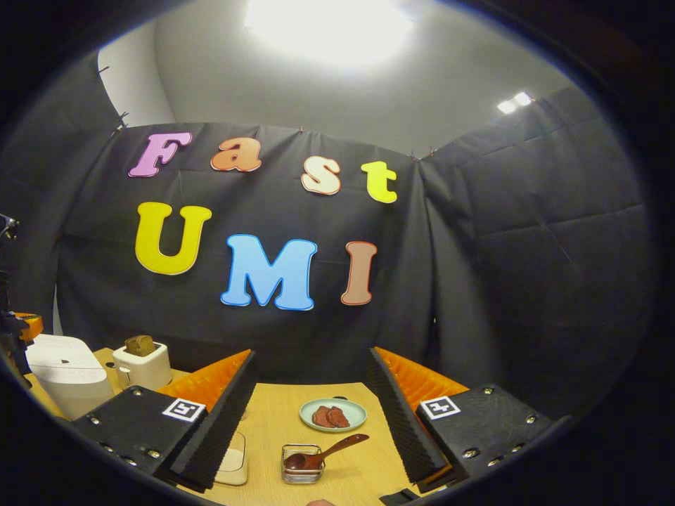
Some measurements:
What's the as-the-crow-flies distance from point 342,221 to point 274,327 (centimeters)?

58.5 centimeters

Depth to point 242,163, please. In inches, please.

35.2 inches

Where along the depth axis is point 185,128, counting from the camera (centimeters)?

80.0 centimeters

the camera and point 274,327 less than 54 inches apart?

yes

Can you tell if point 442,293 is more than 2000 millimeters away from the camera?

no

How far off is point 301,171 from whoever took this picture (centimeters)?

98.8 centimeters

